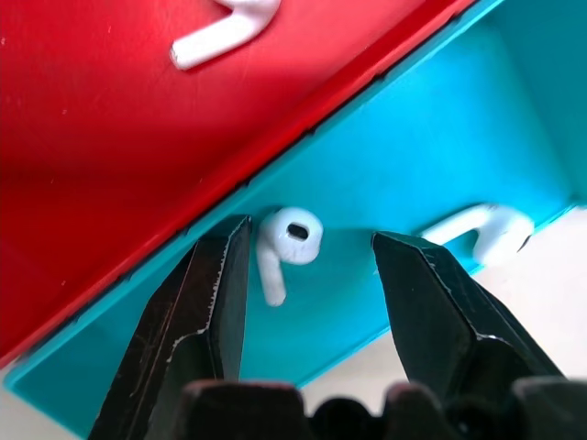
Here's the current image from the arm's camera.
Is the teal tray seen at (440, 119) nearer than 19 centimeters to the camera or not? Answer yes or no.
Yes
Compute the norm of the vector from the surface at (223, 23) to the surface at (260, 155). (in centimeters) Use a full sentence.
Measured in 3D, the distance from the surface at (223, 23) to the surface at (260, 155) is 3.5 centimeters.
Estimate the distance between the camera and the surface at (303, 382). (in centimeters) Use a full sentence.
Measured from the camera, the surface at (303, 382) is 11.7 centimeters away.
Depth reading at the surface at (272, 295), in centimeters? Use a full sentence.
Seen from the camera, the surface at (272, 295) lies at a depth of 10.2 centimeters.
